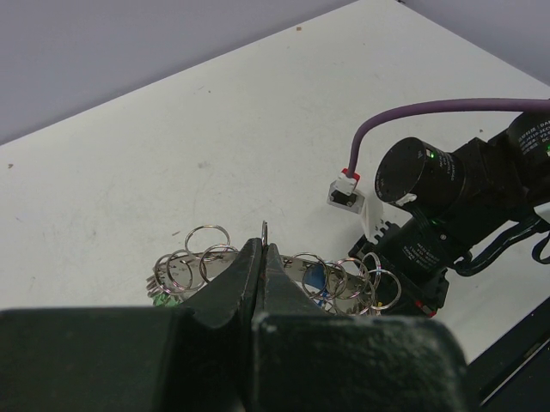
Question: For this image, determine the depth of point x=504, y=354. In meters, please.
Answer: 0.383 m.

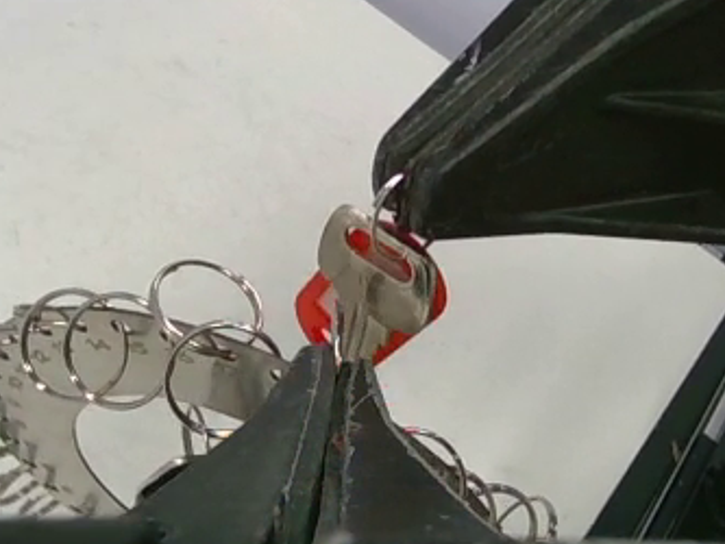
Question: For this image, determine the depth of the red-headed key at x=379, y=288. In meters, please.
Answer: 0.156 m.

